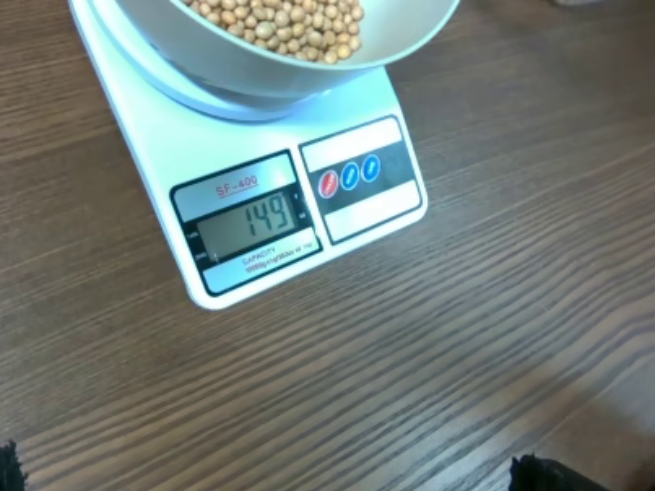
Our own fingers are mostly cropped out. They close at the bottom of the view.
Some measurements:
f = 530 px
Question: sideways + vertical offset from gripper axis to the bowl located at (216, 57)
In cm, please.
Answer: Move the gripper 2.3 cm left and 6.5 cm up.

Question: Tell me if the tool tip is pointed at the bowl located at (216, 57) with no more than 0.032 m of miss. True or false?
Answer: false

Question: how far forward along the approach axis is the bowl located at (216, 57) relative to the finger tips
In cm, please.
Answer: 13.8 cm.

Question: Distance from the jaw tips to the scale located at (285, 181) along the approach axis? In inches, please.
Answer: Around 7.7 in forward.

